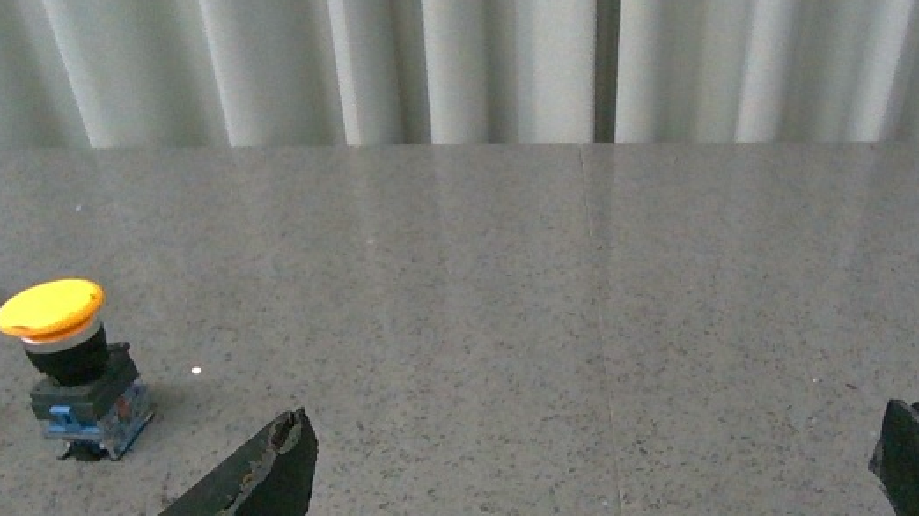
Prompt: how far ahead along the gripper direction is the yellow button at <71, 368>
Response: 6.2 inches

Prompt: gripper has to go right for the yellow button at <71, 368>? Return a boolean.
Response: false

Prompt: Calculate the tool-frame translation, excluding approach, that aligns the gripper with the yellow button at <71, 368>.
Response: left 7.8 inches, down 4.5 inches

